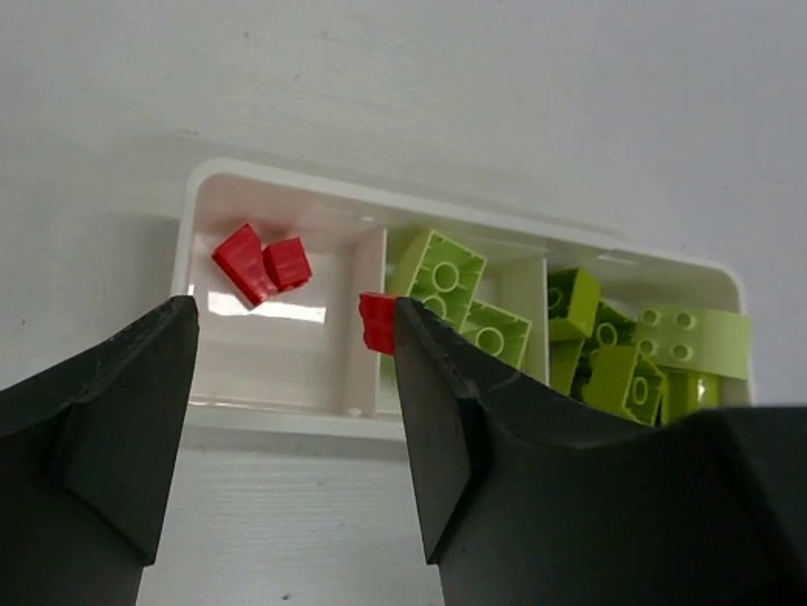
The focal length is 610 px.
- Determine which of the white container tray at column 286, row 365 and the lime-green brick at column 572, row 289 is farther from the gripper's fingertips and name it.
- The lime-green brick
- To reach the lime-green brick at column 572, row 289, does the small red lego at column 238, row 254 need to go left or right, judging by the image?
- Right
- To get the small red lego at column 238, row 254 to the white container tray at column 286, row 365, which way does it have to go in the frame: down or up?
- Down
